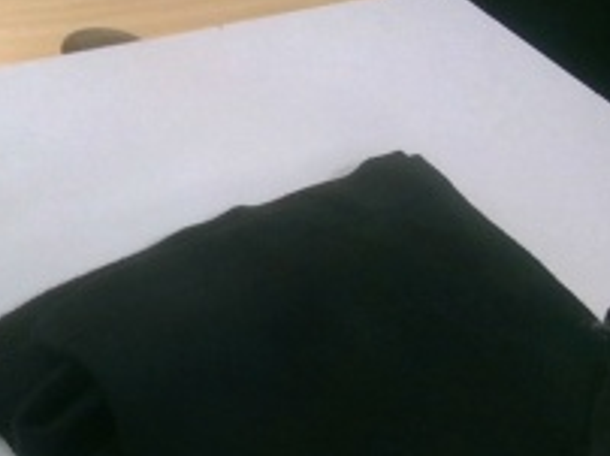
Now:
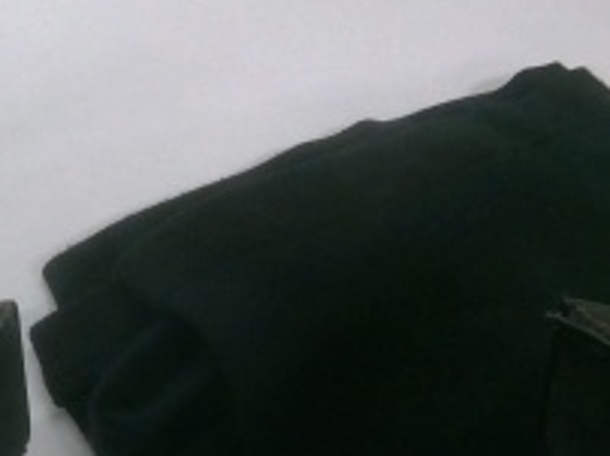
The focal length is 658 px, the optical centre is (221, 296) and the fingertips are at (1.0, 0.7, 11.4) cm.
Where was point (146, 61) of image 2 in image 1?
[66, 168]
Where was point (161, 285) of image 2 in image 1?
[61, 339]
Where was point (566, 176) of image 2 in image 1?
[392, 242]
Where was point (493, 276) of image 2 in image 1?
[323, 321]
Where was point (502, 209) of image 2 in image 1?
[334, 271]
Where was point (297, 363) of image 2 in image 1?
[169, 392]
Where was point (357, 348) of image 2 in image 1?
[215, 379]
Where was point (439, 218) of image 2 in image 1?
[282, 281]
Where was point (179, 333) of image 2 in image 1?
[77, 372]
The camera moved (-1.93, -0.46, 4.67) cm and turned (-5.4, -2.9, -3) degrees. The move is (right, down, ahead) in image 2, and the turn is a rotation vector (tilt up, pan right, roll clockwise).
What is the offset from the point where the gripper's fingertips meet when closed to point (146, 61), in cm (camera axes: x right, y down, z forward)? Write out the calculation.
Same point in image 1: (66, 168)
Lens distortion: small
Corrected for the turn = (66, 168) rotated by (5.4, 2.9, 3) degrees = (106, 97)
Shift in x = 106 - 146 = -40 px
Pixels from centre = 106 - 221 = -115 px
Depth = (focal length * move right - pixels from centre * move ahead) / shift = (658 * (-1.93) - (-115) * 4.67) / (-40) = (-1269.94 - (-537.05)) / (-40) = -732.89 / (-40) = 18.3 cm
Right of the camera = (x - centre x) * depth / focal length = (146 - 221) * 18.3 / 658 = -2.1 cm
Down from the camera = (y - centre y) * depth / focal length = (61 - 296) * 18.3 / 658 = -6.5 cm
Offset = (right, down, depth) - fingertips = (-2.1, -6.5, 18.3) - (1.0, 0.7, 11.4) = (-3.1, -7.2, 6.9) cm
Is that point where the fingertips would close? no
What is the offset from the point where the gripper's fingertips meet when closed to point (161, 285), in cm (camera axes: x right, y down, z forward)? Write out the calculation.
Same point in image 1: (61, 339)
Lens distortion: small
Corrected for the turn = (61, 339) rotated by (5.4, 2.9, 3) degrees = (96, 269)
Shift in x = 96 - 161 = -65 px
Pixels from centre = 96 - 221 = -125 px
Depth = (focal length * move right - pixels from centre * move ahead) / shift = (658 * (-1.93) - (-125) * 4.67) / (-65) = (-1269.94 - (-583.75)) / (-65) = -686.19 / (-65) = 10.6 cm
Right of the camera = (x - centre x) * depth / focal length = (161 - 221) * 10.6 / 658 = -1.0 cm
Down from the camera = (y - centre y) * depth / focal length = (285 - 296) * 10.6 / 658 = -0.2 cm
Offset = (right, down, depth) - fingertips = (-1.0, -0.2, 10.6) - (1.0, 0.7, 11.4) = (-2.0, -0.9, -0.8) cm
Is that point where the fingertips would close? maybe
